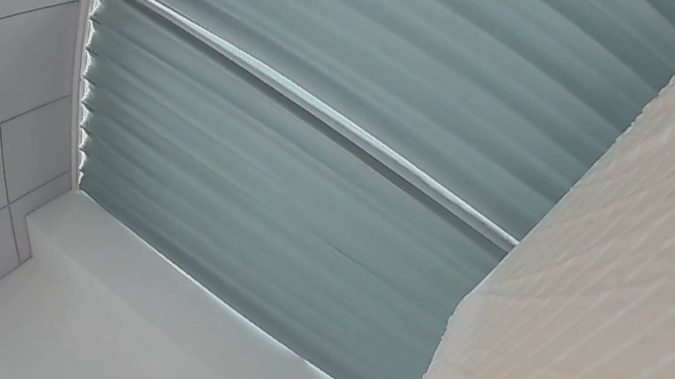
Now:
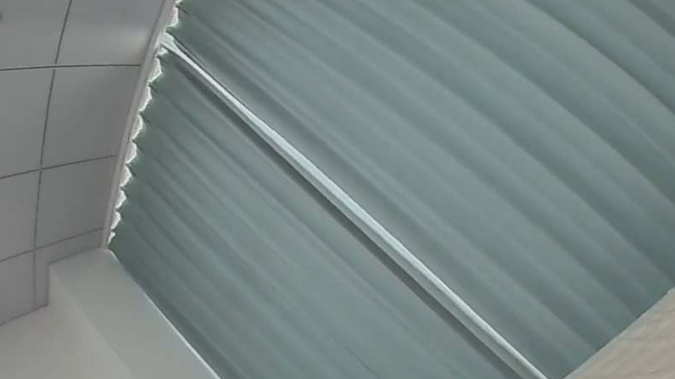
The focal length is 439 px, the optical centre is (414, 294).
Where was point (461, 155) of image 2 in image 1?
[409, 34]
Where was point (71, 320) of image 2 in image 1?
[58, 266]
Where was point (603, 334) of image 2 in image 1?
[561, 188]
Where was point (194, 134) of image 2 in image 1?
[145, 58]
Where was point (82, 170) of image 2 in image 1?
[41, 117]
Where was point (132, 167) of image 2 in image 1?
[88, 103]
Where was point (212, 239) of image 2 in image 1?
[180, 157]
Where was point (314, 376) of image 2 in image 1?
[298, 272]
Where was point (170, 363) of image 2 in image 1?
[160, 286]
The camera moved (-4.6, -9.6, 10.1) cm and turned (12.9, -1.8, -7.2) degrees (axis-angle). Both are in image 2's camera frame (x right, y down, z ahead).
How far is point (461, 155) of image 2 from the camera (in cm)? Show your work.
In image 1: (409, 34)
Lens distortion: too large to triangulate
Depth ≈ 162.3 cm
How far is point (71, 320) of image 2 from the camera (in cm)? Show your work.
In image 1: (58, 266)
Lens distortion: too large to triangulate
Depth ≈ 246.5 cm
